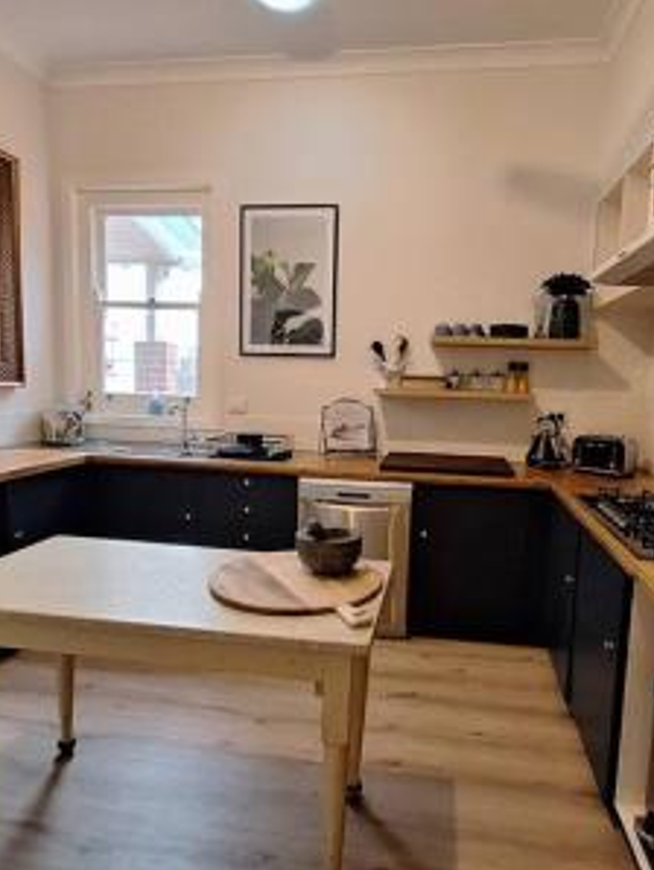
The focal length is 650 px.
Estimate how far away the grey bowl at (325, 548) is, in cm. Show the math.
Edges: (296, 550), (362, 550)
Real size ≈ 17.0 cm
Apparent size = 362 − 296 = 66 px
Distance from the camera = focal length × real size / apparent size = 650 × 17.0 / 66 = 167.4 cm
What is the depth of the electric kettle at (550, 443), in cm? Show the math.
Edges: (547, 412), (547, 469)
Real size ≈ 29.9 cm
Apparent size = 469 − 412 = 57 px
Distance from the camera = focal length × real size / apparent size = 650 × 29.9 / 57 = 341.0 cm
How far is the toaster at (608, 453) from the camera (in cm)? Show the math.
Edges: (571, 451), (637, 458)
Real size ≈ 32.0 cm
Apparent size = √((637 − 571)² + (458 − 451)²) = 66 px
Distance from the camera = focal length × real size / apparent size = 650 × 32.0 / 66 = 315.2 cm
